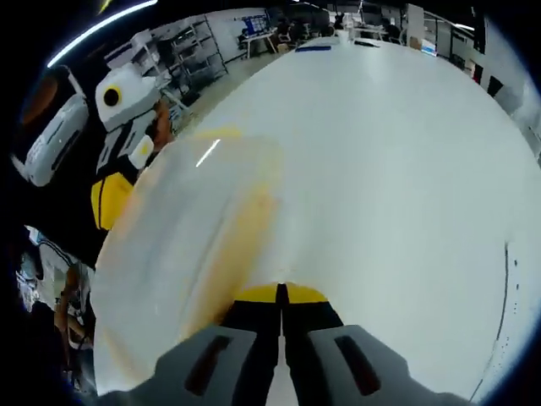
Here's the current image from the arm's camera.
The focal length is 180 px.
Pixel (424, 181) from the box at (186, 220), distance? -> Roughly 29 cm.
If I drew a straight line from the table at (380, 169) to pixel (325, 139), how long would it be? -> Roughly 8 cm in a straight line.
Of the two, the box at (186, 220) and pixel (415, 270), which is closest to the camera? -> pixel (415, 270)
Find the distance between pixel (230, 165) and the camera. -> 24 cm.
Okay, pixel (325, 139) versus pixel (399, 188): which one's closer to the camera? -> pixel (399, 188)
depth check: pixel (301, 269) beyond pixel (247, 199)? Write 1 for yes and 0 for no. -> 0
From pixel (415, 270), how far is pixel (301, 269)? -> Around 11 cm, point to point.
